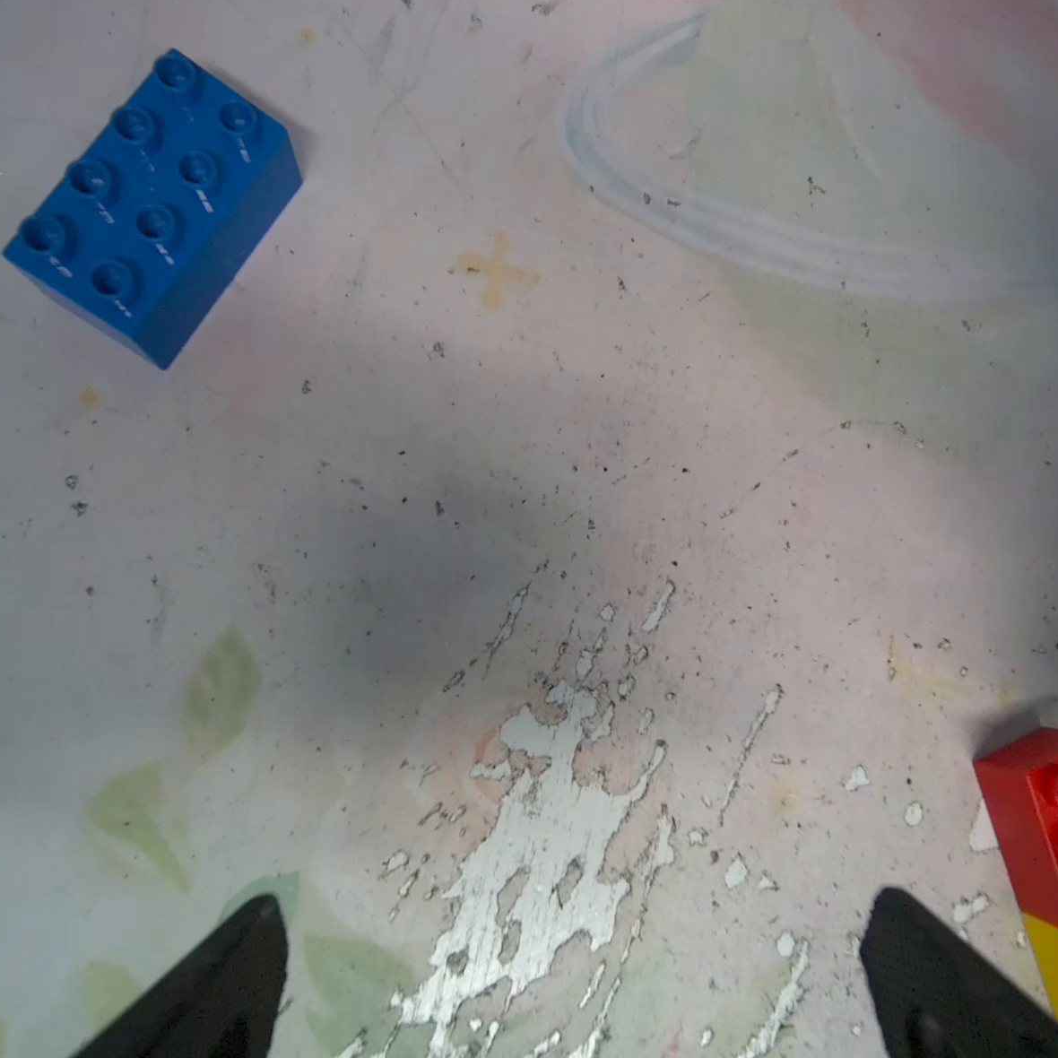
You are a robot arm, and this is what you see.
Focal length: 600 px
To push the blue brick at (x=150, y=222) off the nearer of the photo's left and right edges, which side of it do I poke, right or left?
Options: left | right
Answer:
right
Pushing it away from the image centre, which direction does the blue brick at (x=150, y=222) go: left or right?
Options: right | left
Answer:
left
